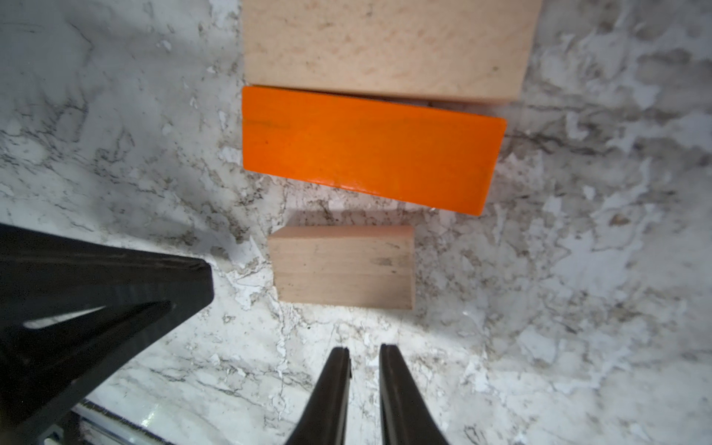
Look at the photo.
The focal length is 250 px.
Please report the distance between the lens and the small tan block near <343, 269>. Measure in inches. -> 4 inches.
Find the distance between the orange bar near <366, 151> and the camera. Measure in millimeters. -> Maybe 84 millimeters.
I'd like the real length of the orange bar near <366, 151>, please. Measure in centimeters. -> I'd guess 9 centimeters.
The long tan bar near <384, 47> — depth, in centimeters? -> I'd estimate 7 centimeters.
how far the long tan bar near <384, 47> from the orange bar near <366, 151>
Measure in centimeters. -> Looks like 3 centimeters.
